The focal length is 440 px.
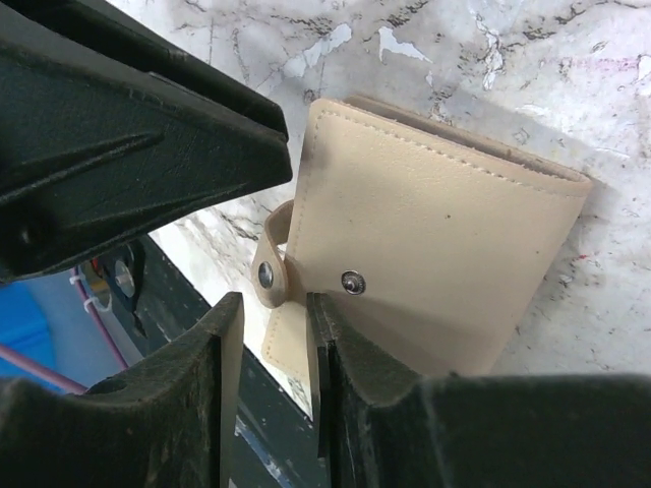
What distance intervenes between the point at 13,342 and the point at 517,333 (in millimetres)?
686

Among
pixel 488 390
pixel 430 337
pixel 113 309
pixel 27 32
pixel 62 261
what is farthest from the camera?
pixel 113 309

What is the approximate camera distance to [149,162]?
0.109 m

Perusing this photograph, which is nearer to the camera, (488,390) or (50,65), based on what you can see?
(488,390)

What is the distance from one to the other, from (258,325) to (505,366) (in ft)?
0.428

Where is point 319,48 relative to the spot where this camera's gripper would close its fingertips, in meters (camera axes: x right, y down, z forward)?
(0.015, -0.088, 0.007)

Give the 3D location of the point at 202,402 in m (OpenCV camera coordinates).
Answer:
(-0.022, 0.028, 0.077)

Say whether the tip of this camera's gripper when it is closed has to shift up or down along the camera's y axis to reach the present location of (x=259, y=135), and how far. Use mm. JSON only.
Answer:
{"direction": "up", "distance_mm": 47}

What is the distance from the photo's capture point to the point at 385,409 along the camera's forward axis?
0.042 meters

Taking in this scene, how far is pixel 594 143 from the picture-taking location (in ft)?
0.358

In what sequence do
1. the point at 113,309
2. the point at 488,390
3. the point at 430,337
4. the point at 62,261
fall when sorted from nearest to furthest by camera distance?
the point at 488,390 → the point at 62,261 → the point at 430,337 → the point at 113,309

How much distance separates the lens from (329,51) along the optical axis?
0.504 feet

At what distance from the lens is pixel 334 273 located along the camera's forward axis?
0.466 feet

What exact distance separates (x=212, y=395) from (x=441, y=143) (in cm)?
8.0

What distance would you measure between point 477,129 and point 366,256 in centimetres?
4.8

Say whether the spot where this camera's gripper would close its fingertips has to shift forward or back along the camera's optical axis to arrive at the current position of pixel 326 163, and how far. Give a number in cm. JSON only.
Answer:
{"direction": "back", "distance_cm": 1.8}

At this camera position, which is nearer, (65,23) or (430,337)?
(65,23)

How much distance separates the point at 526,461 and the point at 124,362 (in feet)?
1.438

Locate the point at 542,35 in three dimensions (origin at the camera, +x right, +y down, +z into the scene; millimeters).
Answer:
(52, -51, 110)

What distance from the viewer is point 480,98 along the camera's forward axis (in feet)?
0.406

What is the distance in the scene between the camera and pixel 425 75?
0.133 metres

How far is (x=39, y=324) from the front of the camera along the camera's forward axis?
61.8cm

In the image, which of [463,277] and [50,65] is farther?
[463,277]

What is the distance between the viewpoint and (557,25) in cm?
10.7

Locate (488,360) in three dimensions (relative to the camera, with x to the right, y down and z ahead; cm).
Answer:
(4.7, 3.3, 12.9)

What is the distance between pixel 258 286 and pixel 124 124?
0.074m

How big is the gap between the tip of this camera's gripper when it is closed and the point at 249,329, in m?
0.100
